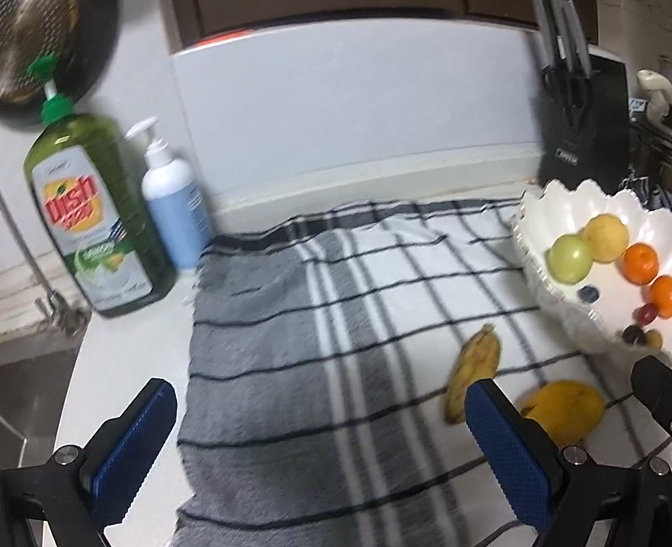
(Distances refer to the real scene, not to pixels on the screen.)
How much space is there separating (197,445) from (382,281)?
0.754 ft

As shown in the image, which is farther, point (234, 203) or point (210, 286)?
point (234, 203)

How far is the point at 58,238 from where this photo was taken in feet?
0.89

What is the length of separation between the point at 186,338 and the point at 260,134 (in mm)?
250

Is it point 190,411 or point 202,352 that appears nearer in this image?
point 190,411

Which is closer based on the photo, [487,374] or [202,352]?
[487,374]

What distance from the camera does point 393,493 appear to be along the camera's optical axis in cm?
18.9

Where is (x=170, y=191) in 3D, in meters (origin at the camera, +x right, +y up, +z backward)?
(-0.168, 0.084, -0.323)

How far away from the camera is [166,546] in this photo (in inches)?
6.26

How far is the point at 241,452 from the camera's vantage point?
0.22m

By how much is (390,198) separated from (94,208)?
0.36 m

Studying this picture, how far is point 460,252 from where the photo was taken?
37.3 centimetres

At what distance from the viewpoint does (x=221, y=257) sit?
14.93 inches

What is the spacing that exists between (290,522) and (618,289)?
379 mm

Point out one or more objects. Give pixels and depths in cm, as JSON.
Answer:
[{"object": "green dish soap bottle", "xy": [94, 214], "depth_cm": 27.6}, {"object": "banana", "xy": [474, 371], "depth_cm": 22.7}, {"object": "white pump bottle", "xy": [171, 205], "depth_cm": 33.1}]

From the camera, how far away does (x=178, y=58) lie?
308mm

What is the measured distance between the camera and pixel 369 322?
0.31m

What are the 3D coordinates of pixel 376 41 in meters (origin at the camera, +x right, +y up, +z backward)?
(0.052, 0.279, -0.354)
